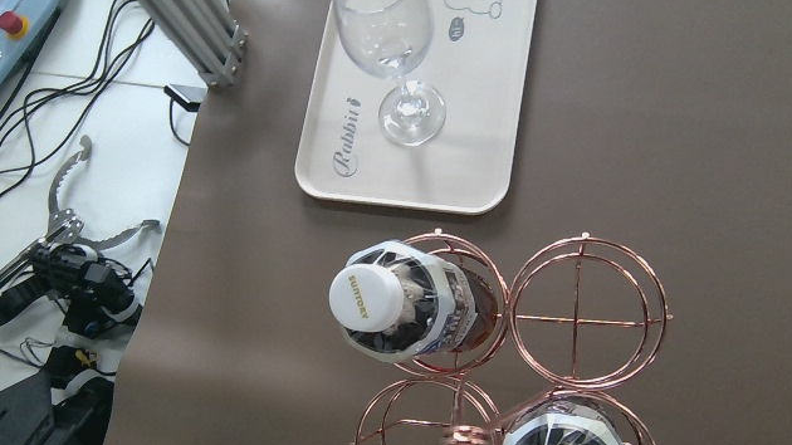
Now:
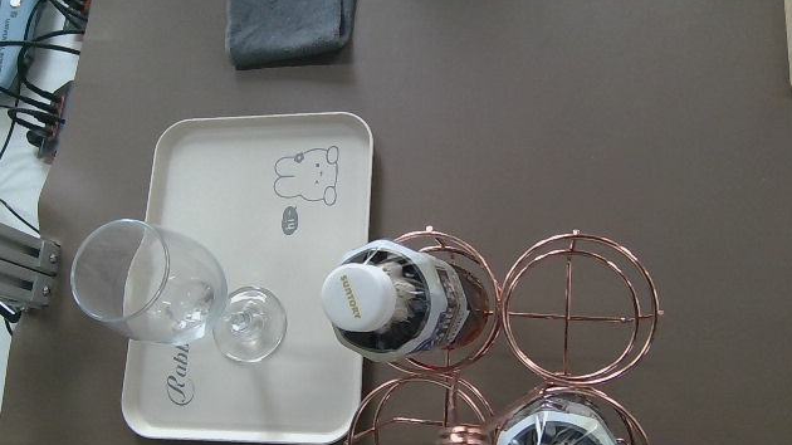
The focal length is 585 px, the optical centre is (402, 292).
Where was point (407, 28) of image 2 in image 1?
out of view
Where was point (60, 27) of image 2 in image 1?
out of view
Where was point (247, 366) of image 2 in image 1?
[406, 148]
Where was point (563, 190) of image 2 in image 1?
[713, 21]
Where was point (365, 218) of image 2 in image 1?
[526, 31]
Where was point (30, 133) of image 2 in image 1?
out of view
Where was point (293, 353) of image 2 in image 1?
[449, 141]
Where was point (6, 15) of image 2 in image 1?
out of view
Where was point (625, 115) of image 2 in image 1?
out of view
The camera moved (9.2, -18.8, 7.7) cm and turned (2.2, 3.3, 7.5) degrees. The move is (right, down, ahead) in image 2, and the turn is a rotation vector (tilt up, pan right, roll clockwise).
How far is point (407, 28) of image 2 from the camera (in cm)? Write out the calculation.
In image 1: out of view, so can't triangulate
Depth ≈ 58.1 cm
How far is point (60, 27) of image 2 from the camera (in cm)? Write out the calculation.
In image 1: out of view, so can't triangulate
Depth ≈ 73.7 cm
